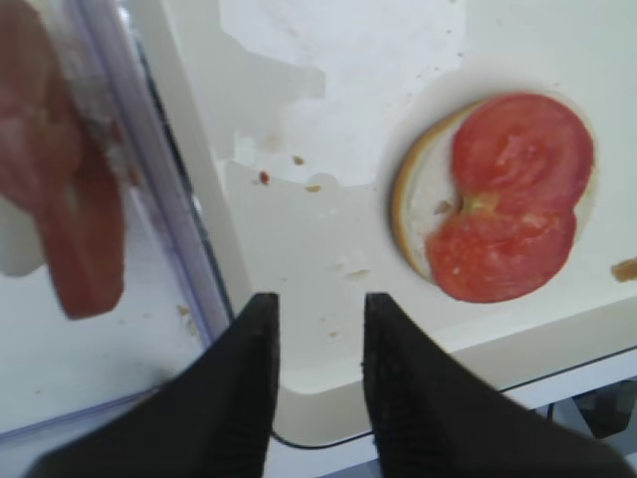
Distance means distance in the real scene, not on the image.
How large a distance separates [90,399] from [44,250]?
121mm

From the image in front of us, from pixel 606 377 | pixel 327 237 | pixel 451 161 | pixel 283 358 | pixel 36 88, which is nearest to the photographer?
pixel 36 88

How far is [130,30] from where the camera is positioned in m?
0.158

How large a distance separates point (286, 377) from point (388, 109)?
0.454 ft

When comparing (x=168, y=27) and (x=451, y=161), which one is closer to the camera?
(x=168, y=27)

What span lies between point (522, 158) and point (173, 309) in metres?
0.155

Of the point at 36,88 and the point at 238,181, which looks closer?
the point at 36,88

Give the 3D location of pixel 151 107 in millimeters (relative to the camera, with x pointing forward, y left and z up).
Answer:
(169, 58, 38)

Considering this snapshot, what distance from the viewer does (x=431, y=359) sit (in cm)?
8.5

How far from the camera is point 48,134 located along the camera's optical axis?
12.3 centimetres

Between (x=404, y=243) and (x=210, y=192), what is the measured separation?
8.2 cm

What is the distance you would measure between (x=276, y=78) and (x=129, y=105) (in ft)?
0.168

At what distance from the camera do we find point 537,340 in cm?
26.1

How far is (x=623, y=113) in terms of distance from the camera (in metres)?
0.217

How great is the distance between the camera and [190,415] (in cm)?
6.7

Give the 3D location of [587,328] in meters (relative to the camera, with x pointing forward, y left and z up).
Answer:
(0.264, -0.144, -0.060)

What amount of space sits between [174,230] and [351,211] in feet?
0.239

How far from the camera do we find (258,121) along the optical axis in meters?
0.181

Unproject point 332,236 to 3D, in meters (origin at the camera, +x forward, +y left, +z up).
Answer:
(0.211, -0.006, -0.009)

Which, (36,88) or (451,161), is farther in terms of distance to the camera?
(451,161)

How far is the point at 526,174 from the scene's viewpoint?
188 millimetres

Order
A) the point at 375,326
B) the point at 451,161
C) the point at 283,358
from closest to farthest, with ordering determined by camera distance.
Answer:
the point at 375,326, the point at 451,161, the point at 283,358

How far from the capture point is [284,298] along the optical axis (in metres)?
0.219
